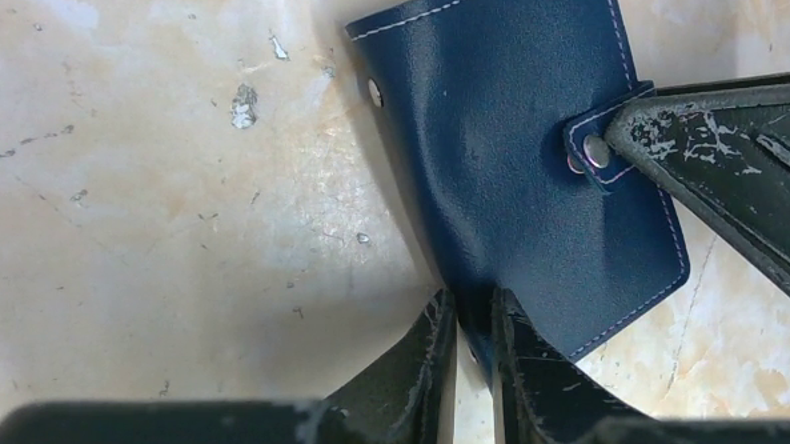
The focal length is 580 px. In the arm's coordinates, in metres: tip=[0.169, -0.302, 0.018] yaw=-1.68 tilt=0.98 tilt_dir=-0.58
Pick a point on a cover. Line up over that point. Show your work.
Cover: at (510, 135)
Where the gripper would land: (456, 299)
Gap right in the image ≈ 0.005 m
Gap up in the image ≈ 0.043 m
Image right, in the arm's axes = (cos(yaw), sin(yaw)) = (cos(-1.68), sin(-1.68)) = (-0.109, -0.994)
Image up, in the arm's axes = (-sin(yaw), cos(yaw)) = (0.994, -0.109)
Move = gap right × image right + gap up × image up = 0.005 × (-0.109, -0.994) + 0.043 × (0.994, -0.109) = (0.042, -0.010) m
Target = tip + move = (0.169, -0.302) + (0.042, -0.010) = (0.211, -0.312) m
Length of the move = √(0.042² + (-0.010)²) = 0.043 m
Lined up to begin with (within 0.02 m)? 0.043 ≥ 0.02, so no
